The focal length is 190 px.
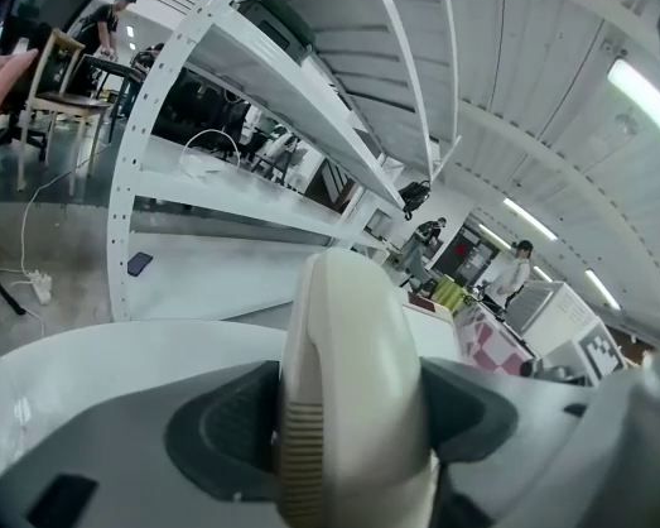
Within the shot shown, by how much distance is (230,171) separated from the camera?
727mm

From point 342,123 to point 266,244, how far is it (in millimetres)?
1104

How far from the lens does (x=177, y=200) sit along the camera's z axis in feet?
1.185

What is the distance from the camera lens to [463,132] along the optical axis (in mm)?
2370

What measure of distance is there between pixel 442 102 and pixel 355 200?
129.7 cm

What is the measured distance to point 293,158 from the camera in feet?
7.047

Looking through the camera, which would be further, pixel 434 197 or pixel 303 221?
pixel 434 197

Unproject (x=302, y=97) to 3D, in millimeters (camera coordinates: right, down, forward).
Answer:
(-82, -448, 416)

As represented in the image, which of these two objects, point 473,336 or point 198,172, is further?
point 473,336

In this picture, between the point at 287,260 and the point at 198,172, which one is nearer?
the point at 198,172

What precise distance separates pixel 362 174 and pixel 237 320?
117.4cm

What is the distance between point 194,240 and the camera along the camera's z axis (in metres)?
0.971

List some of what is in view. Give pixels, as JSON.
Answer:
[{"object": "handset", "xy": [348, 345]}]

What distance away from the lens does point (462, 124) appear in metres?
2.216

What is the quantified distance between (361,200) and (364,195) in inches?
2.49

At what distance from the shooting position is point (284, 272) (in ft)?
4.156

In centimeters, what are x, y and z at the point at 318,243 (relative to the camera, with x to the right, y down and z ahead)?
(-12.9, -23.5, 212.9)

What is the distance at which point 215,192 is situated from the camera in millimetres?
430
